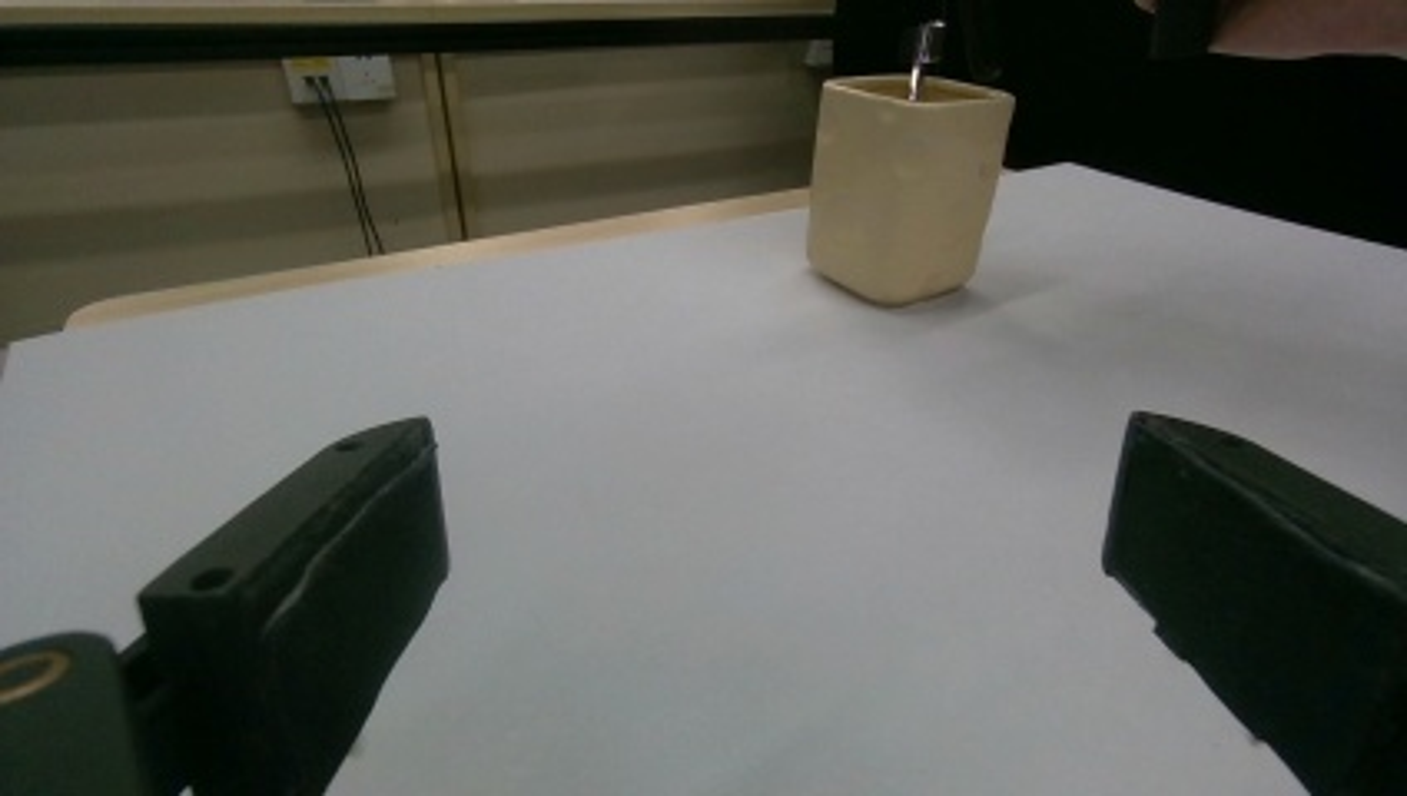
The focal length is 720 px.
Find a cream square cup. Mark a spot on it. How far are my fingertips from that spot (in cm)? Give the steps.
Where the fingertips would meet: pixel (766, 446), depth ≈ 11.4 cm
Cream square cup: pixel (907, 167), depth ≈ 35.5 cm
Ahead = object depth − fingertip depth = 35.5 − 11.4 = 24.1 cm
Right of the fingertips ≈ 9.0 cm
Down from the fingertips ≈ -12.2 cm
Straight-line distance = √(ahead² + right² + down²) = √(24.1² + 9.0² + (-12.2)²) = 28.5 cm
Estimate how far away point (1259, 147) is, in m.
0.893
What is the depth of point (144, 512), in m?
0.247
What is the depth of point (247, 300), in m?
0.387
